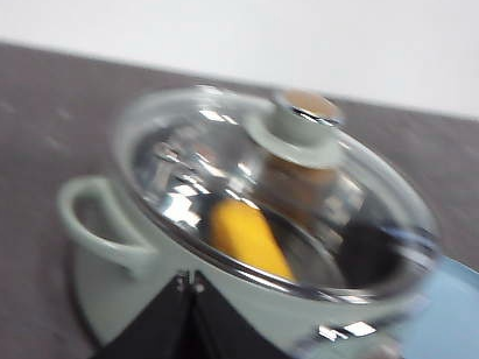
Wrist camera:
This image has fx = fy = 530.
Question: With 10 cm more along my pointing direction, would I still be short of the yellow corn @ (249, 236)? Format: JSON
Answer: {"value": true}

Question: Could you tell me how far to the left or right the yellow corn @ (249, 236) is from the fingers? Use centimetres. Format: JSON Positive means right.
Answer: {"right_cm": 4.5}

